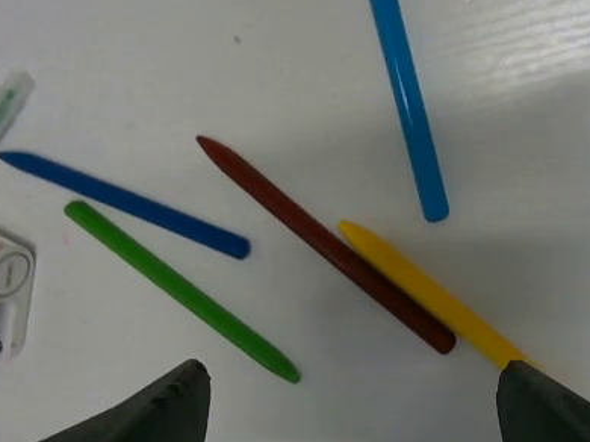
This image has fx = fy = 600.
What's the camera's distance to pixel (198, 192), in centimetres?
22.7 cm, roughly.

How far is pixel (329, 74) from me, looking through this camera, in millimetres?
I'd estimate 197 mm.

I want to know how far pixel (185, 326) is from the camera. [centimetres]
About 24.2 cm from the camera.

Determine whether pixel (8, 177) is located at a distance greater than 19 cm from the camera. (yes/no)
Yes.

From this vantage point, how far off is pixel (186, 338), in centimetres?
Maybe 24.3 cm.

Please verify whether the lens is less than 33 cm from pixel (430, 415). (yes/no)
Yes.

